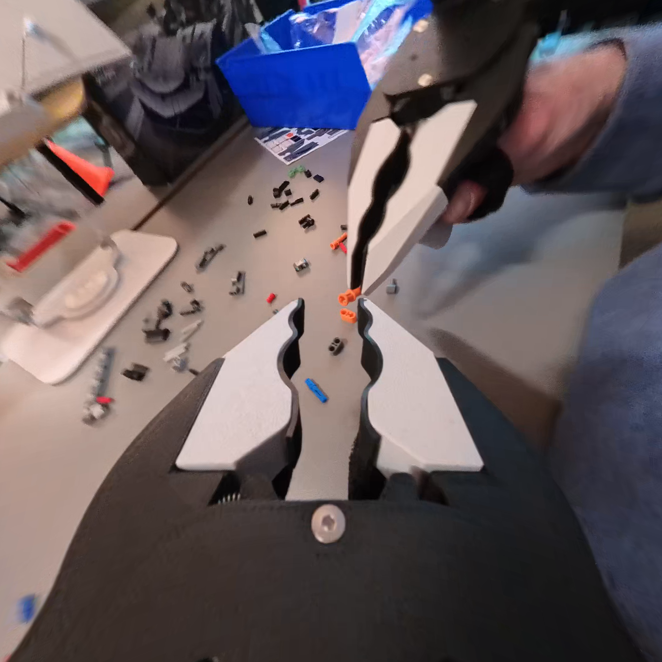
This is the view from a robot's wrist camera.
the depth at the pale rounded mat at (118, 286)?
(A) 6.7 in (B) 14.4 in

B

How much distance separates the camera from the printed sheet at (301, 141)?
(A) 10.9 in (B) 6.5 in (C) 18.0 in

C

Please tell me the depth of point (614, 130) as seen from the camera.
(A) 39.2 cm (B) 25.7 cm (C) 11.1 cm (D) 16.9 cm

D

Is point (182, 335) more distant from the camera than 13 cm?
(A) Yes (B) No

A

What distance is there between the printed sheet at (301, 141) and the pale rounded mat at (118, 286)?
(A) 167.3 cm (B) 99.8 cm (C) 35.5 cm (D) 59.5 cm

C

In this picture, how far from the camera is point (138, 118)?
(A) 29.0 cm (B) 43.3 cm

B

